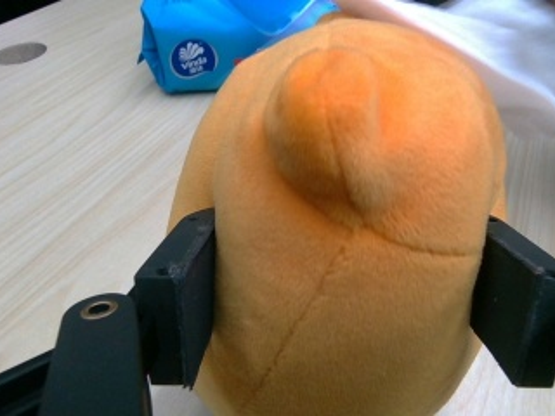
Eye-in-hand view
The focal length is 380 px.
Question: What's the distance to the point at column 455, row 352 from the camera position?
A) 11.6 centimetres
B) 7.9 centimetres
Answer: B

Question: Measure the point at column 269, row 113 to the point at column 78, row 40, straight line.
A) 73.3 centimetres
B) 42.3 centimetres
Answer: B

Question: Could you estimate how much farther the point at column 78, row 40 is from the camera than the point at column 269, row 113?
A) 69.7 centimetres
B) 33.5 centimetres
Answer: B

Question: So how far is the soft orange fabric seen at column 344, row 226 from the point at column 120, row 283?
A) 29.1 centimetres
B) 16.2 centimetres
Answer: B

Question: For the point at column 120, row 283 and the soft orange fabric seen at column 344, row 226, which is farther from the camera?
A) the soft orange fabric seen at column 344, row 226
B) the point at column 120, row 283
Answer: B

